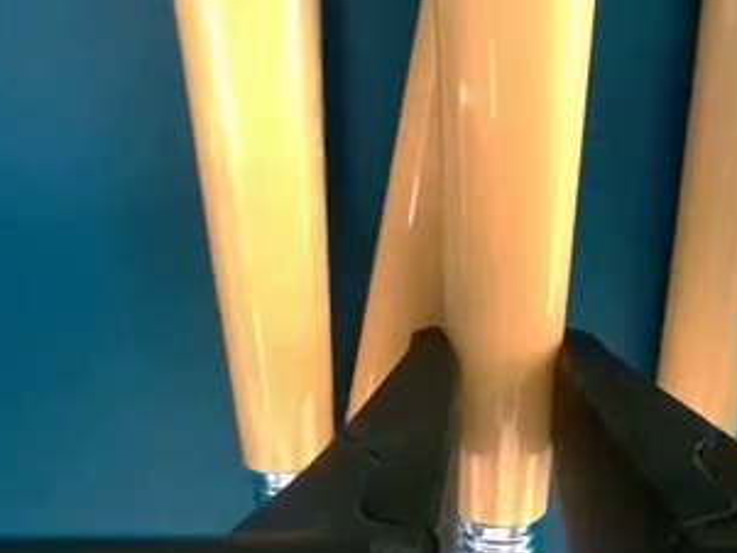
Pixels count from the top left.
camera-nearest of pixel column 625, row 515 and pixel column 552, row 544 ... Pixel column 625, row 515
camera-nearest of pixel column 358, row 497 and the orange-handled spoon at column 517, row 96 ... Pixel column 358, row 497
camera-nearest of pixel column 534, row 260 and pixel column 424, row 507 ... Pixel column 424, row 507
